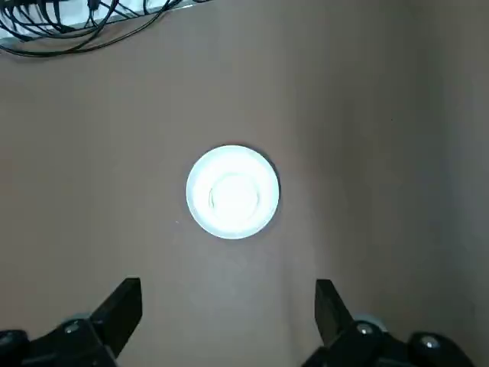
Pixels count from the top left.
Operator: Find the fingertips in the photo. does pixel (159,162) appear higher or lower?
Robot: In the photo, pixel (159,162) appears higher than the fingertips.
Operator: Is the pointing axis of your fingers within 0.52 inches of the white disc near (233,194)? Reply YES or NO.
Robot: NO
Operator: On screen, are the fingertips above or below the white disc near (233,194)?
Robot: In the frame, the fingertips are below the white disc near (233,194).
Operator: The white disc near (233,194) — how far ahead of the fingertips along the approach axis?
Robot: 17.6 inches in the pointing direction.
